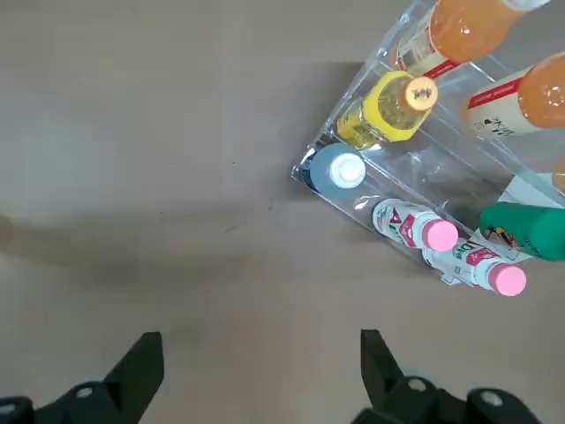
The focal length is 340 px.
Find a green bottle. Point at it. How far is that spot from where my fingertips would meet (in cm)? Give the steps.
Where the fingertips would meet: at (264, 333), depth: about 15.6 cm
Green bottle: at (532, 230), depth: about 41.3 cm
Forward = object depth - fingertip depth = 41.3 - 15.6 = 25.7 cm
Right of the fingertips: about 31.2 cm
Down from the fingertips: about -3.4 cm
Distance = sqrt(forward^2 + right^2 + down^2) = sqrt(25.7^2 + 31.2^2 + (-3.4)^2) = 40.6 cm
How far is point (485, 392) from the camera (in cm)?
9.2
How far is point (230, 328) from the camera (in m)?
0.627
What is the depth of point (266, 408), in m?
0.648
